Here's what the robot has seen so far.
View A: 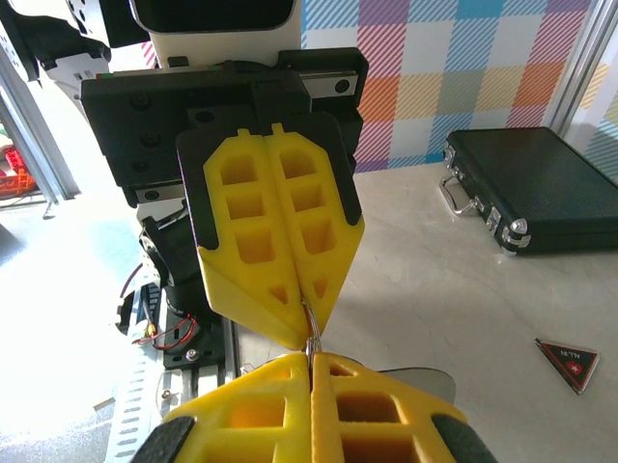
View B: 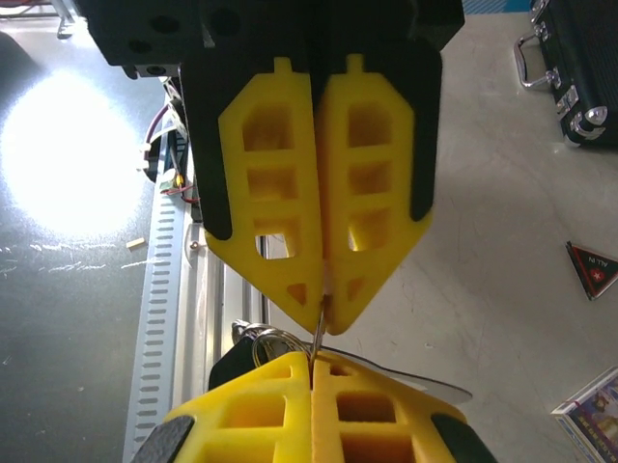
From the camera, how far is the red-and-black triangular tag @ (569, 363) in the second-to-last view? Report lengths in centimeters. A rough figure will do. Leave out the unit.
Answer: 42
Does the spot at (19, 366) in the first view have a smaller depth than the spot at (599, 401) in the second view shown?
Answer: No.
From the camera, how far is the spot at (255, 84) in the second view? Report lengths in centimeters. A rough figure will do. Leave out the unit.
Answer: 8
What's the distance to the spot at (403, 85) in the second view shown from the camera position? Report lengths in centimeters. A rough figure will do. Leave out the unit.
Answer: 8
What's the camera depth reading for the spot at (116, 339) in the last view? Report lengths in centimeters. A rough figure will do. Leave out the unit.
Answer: 39
